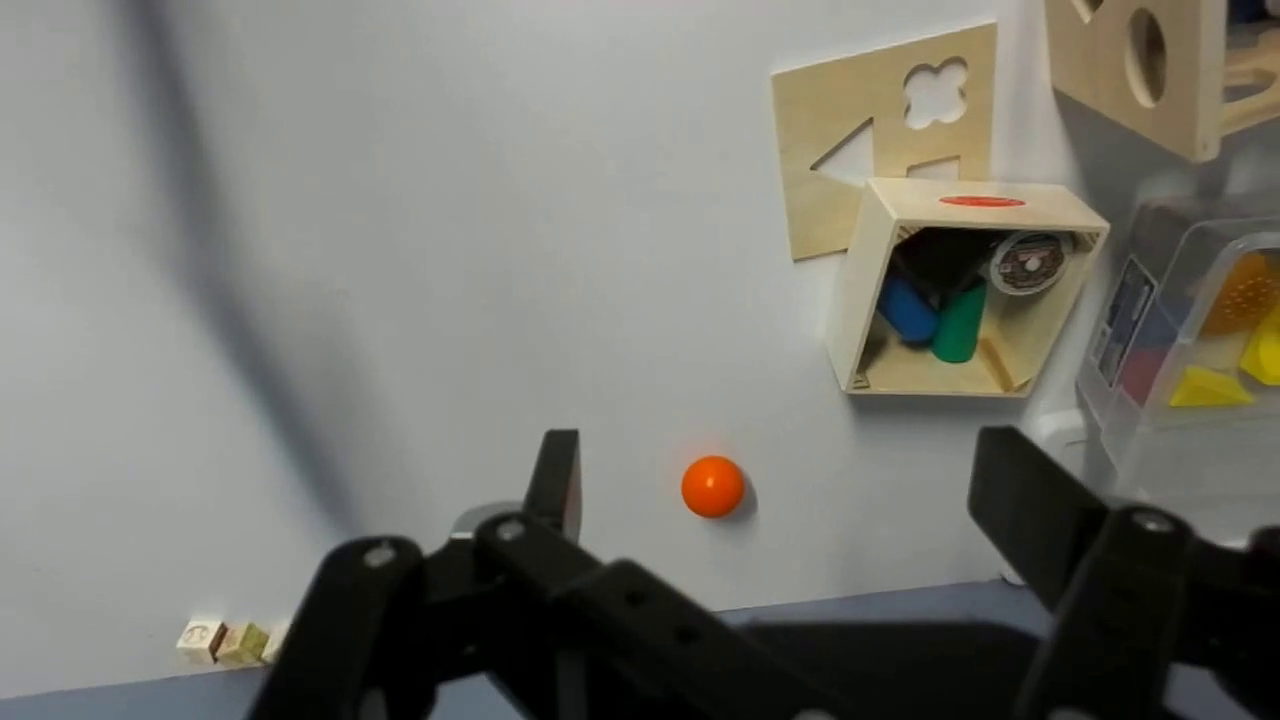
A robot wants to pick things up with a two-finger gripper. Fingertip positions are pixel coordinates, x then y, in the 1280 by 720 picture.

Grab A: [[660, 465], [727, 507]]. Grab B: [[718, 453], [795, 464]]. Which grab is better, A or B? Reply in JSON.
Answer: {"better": "A", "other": "slips"}

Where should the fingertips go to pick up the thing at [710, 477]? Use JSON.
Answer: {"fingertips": [[673, 469], [749, 479]]}

